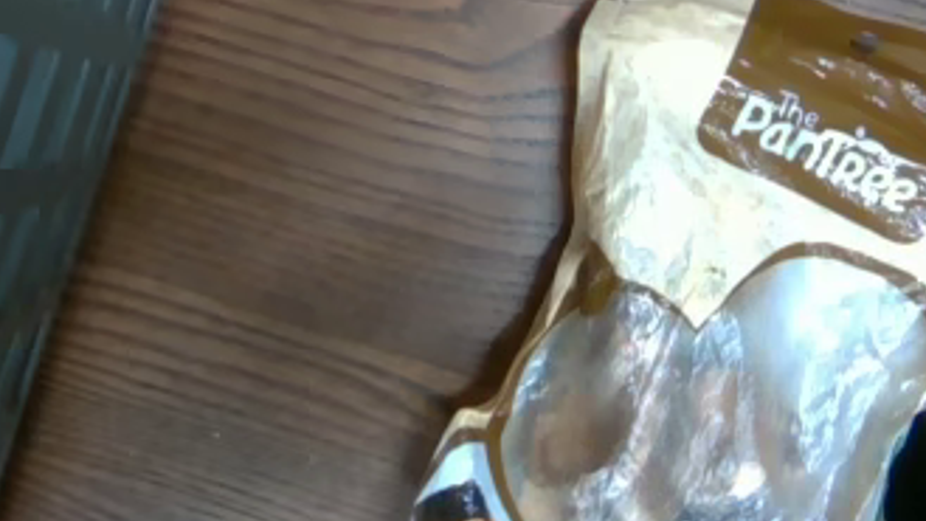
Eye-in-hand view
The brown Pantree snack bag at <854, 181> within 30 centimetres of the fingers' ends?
yes
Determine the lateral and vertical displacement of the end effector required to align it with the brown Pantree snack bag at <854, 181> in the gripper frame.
right 13.0 centimetres and down 5.4 centimetres
